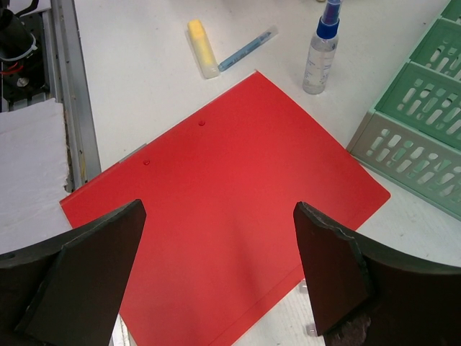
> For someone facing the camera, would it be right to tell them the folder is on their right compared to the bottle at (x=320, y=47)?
Yes.
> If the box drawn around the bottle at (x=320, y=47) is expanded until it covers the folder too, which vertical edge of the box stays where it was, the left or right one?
Right.
